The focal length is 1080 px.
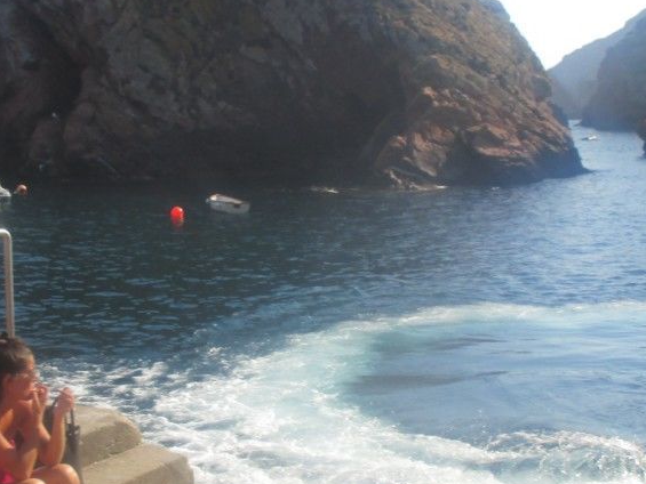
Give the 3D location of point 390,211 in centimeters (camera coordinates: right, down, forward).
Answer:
(298, -134, 4802)

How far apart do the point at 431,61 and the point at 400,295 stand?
127ft

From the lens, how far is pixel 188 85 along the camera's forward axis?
64871 mm

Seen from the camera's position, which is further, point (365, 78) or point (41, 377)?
point (365, 78)

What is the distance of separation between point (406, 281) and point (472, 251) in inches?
286

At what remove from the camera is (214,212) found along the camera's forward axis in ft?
157

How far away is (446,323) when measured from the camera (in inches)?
904

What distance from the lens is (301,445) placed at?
13.5 meters

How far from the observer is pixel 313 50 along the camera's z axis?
6451 centimetres

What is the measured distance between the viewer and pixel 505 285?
94.5 ft

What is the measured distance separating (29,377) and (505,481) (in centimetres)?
786

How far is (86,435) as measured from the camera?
274 inches

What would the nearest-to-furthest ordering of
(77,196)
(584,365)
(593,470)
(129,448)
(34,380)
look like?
(34,380) → (129,448) → (593,470) → (584,365) → (77,196)

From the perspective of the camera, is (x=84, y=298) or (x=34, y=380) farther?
(x=84, y=298)

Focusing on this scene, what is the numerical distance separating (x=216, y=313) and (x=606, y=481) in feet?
43.4

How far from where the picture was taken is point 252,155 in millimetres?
66793

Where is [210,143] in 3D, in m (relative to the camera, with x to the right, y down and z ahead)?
(-6.81, -6.00, 65.58)

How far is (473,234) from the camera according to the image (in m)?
40.6

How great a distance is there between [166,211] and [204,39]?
2022 centimetres

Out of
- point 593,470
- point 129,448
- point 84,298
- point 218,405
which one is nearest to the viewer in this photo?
point 129,448

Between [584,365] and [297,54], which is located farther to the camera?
[297,54]

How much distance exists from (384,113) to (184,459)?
60.0 m

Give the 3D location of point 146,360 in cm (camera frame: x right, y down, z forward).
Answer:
(-317, 213, 1936)
